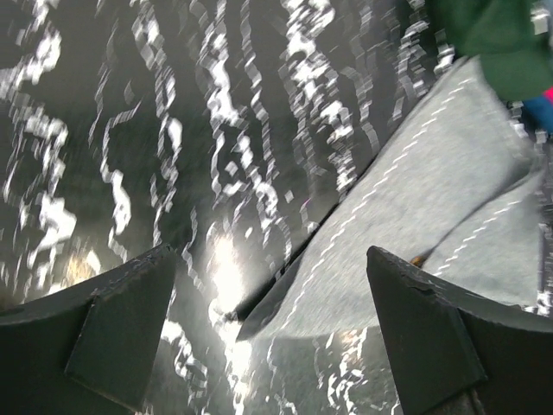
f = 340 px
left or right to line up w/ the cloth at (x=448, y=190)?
Right!
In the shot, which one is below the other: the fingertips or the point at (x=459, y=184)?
In the shot, the fingertips are below the point at (x=459, y=184).
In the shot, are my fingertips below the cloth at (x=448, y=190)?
Yes.
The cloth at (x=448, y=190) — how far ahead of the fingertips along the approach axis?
I'd say 22.9 centimeters.
